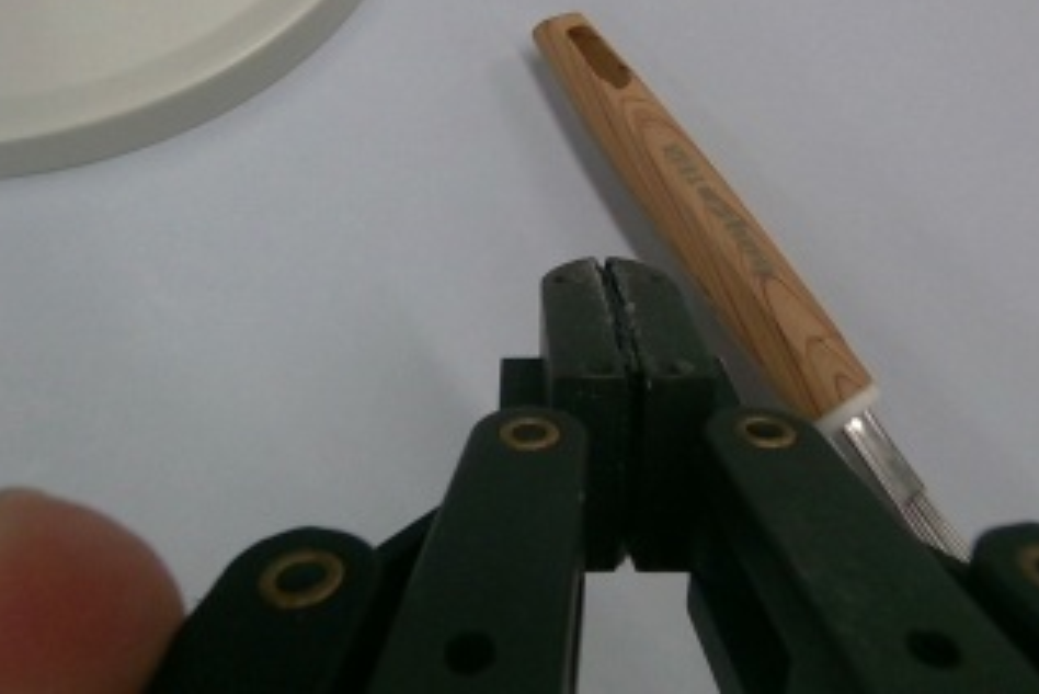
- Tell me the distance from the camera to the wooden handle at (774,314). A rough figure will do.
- Close to 16 centimeters.
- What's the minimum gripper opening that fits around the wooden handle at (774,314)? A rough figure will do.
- It measures about 2 centimeters.
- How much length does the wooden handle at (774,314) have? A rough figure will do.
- My estimate is 12 centimeters.
